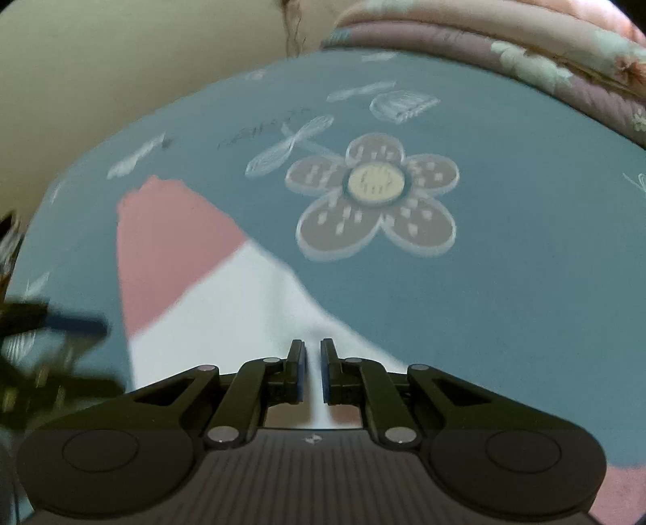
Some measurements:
Tell me whether the surface at (311,260) is closer to the camera than the surface at (292,21).
Answer:
yes
How far into the scene is the surface at (481,199), counting from the camera? Give it in m.
Answer:
0.216
Q: distance between the surface at (481,199) and the surface at (397,337)? Give it in m.
Answer:
0.145
In this picture, how far from the camera is the surface at (152,253)? Give it in m.
Answer:
0.245
Of the surface at (168,366) and the surface at (178,85), is the latter farther from the camera?
Answer:
yes
Camera distance of the surface at (397,337)? Give it in m.
Answer:
0.162
Please estimate how far the surface at (292,21) lies from the surface at (178,85). Give it in m.
Answer:
0.624
